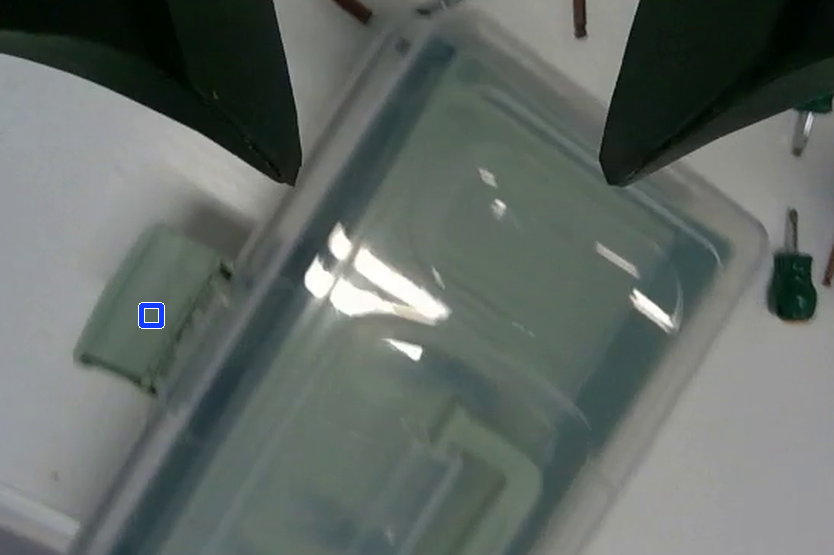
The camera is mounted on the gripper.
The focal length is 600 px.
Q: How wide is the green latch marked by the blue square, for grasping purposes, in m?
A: 0.046 m
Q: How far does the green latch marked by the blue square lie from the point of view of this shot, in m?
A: 0.326 m
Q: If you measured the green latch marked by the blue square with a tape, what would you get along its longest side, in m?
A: 0.087 m
